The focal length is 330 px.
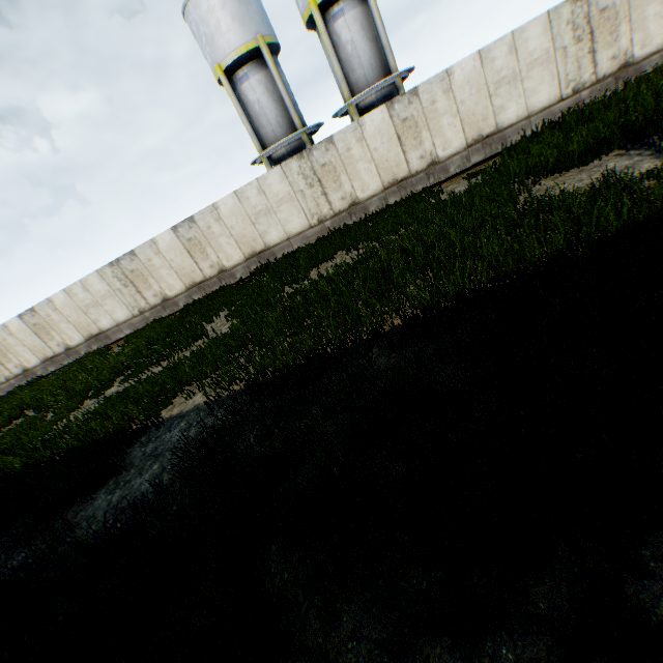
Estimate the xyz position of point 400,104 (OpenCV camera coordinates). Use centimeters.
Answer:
(274, -905, 1319)

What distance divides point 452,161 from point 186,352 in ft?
42.5

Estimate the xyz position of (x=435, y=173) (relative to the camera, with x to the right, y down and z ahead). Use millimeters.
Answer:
(4470, -6784, 14234)

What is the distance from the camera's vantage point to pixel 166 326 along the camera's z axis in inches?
587

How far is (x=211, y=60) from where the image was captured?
17906 mm

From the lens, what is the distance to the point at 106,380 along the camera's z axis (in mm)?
11672

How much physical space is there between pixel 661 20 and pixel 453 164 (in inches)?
311

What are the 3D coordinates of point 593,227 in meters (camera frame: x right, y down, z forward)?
(3.77, -1.50, 4.77)

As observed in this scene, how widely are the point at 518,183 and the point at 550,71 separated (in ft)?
27.0

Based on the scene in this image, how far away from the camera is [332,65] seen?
18.5m

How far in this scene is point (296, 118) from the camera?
18672 mm

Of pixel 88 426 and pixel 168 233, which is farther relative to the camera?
pixel 168 233

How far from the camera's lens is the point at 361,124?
1358cm

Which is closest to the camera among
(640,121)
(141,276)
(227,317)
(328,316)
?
(328,316)

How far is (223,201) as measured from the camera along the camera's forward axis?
599 inches

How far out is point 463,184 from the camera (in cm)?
1247

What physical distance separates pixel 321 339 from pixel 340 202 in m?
10.6

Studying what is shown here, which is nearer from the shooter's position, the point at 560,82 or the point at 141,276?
the point at 560,82

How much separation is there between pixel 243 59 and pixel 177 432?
1984 cm

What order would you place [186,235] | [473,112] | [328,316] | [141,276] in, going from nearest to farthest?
1. [328,316]
2. [473,112]
3. [186,235]
4. [141,276]

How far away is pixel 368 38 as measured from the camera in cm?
1714

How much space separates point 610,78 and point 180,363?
18241 mm

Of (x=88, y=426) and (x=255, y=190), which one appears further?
(x=255, y=190)
